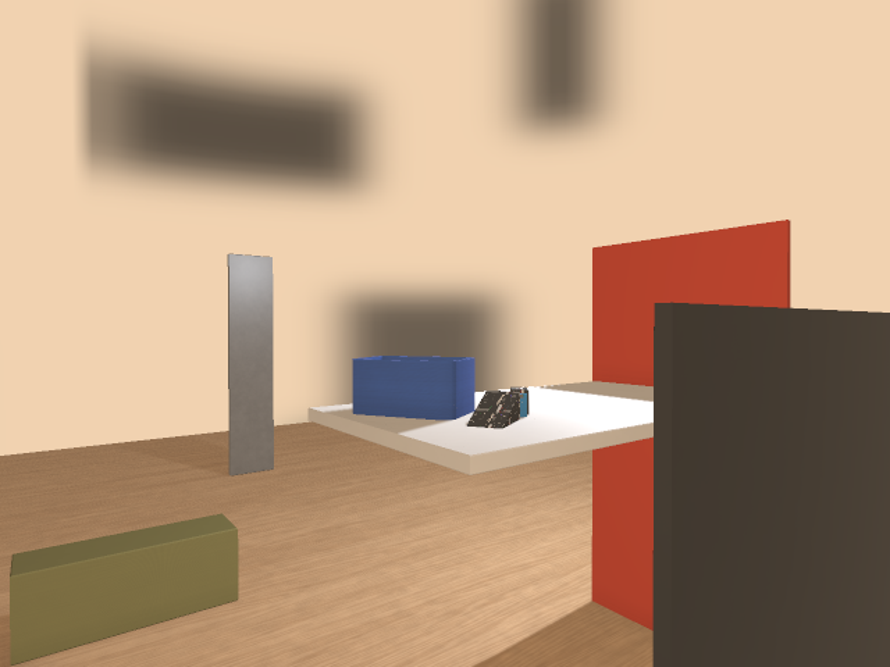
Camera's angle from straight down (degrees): 89
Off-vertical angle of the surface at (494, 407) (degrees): 64
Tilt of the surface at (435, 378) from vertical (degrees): 0
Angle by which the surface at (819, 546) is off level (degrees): 90
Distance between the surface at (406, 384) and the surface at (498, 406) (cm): 19.8
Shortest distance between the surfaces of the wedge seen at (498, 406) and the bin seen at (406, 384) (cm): 4.8
